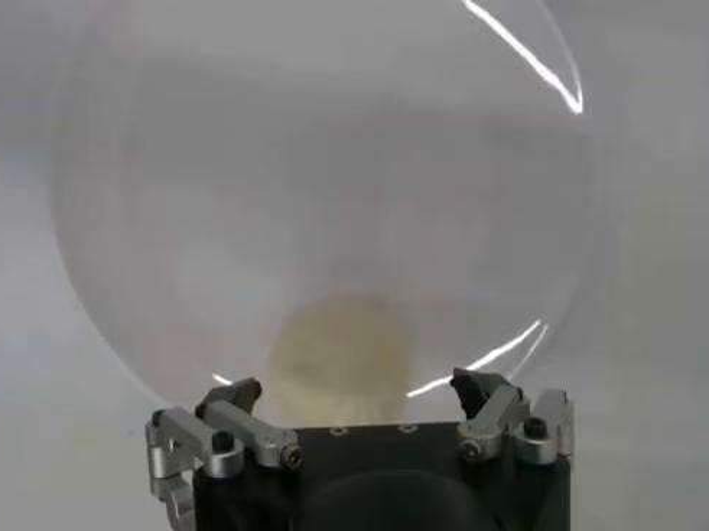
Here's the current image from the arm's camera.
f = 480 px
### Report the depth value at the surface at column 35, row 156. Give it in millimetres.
266 millimetres.

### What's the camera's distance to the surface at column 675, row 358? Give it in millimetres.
332 millimetres.

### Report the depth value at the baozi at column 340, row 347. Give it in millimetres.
292 millimetres.

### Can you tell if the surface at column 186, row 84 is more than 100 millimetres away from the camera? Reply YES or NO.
YES.

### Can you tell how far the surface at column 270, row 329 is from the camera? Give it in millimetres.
286 millimetres.

